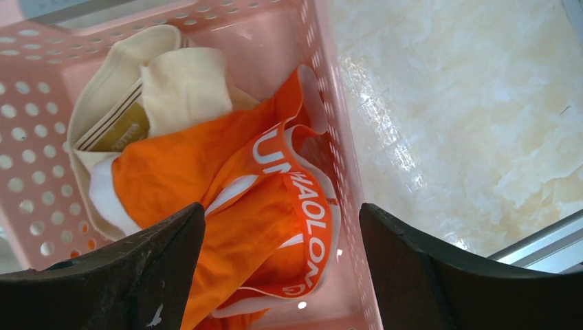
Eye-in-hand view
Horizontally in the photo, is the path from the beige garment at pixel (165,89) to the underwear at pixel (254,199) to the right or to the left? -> right
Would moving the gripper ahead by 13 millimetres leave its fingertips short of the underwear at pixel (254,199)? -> yes
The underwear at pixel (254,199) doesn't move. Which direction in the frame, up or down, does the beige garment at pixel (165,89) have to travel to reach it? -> down
